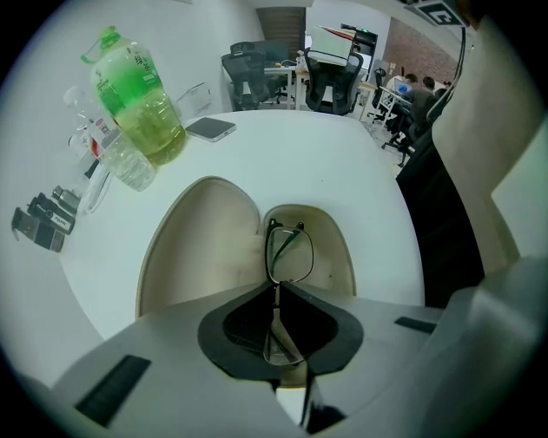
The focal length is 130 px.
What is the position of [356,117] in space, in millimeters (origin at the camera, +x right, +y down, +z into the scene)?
(1559, -1932, 1858)

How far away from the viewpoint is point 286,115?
0.286m

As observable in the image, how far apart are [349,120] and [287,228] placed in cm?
37.6

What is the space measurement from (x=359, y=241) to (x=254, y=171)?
6.98 inches

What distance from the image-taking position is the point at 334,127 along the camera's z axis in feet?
0.850

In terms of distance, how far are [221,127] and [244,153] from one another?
0.411 ft

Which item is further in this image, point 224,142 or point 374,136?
point 374,136

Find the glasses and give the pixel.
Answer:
(288, 255)

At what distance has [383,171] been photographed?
193mm

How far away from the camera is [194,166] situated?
0.212 m

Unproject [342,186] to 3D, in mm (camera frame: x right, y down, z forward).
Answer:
(102, -49, 178)

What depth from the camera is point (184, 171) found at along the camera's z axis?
0.685ft

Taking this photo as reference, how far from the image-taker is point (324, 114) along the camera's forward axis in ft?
0.962

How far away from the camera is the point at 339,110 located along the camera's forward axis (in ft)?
3.418

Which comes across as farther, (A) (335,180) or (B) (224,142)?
(B) (224,142)

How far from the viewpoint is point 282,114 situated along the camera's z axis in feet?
0.957

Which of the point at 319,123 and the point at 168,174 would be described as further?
the point at 319,123
